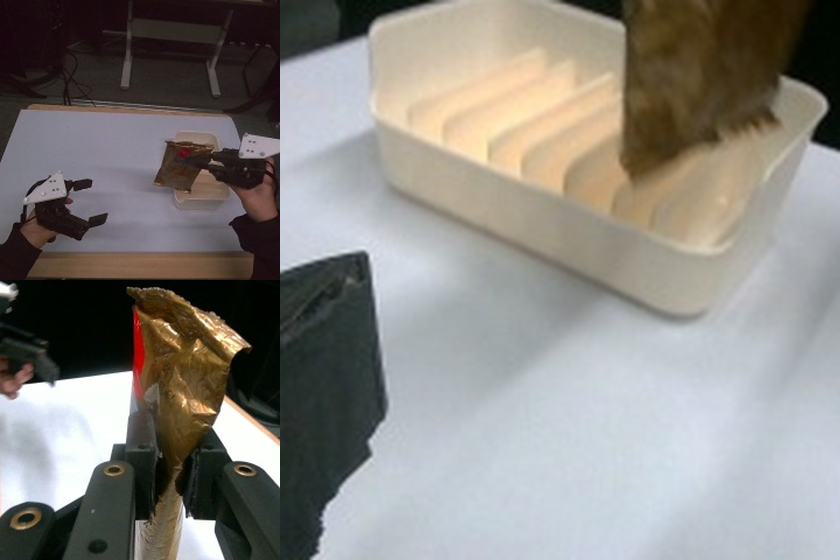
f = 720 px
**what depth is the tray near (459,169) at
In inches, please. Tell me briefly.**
Estimated at 14.9 inches.

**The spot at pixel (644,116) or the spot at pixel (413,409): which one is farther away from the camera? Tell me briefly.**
The spot at pixel (413,409) is the more distant one.

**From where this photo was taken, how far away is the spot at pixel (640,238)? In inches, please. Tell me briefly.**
Around 13.1 inches.

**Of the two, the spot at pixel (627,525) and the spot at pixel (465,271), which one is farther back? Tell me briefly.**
That would be the spot at pixel (465,271).

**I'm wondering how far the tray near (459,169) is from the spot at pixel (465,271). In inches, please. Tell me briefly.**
It's about 2.1 inches.

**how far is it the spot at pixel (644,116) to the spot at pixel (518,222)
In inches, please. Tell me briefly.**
Approximately 5.5 inches.

